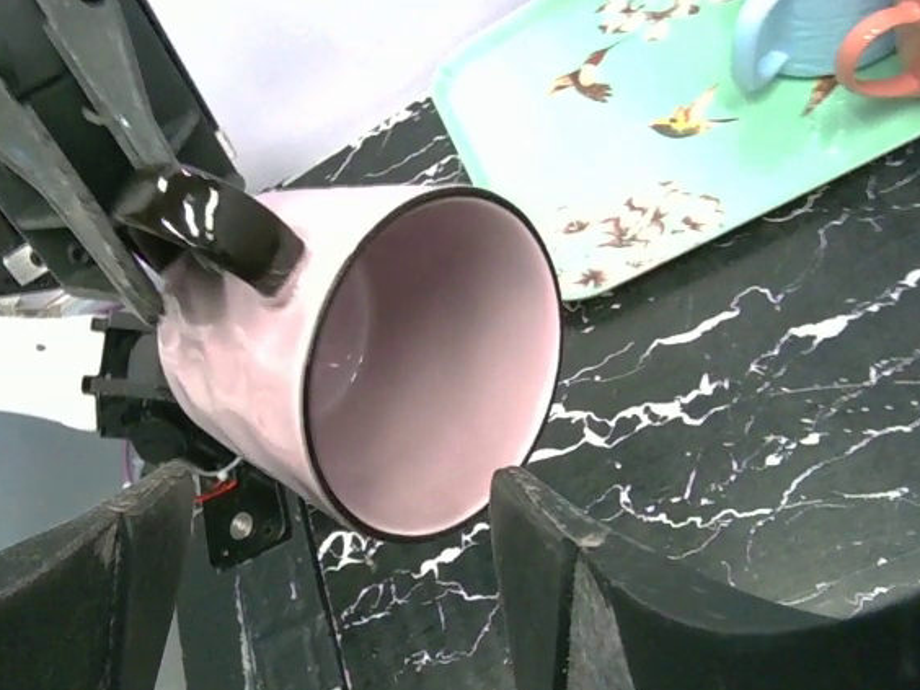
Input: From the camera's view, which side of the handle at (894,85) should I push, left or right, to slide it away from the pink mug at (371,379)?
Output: left
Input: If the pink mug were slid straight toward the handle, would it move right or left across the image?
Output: right
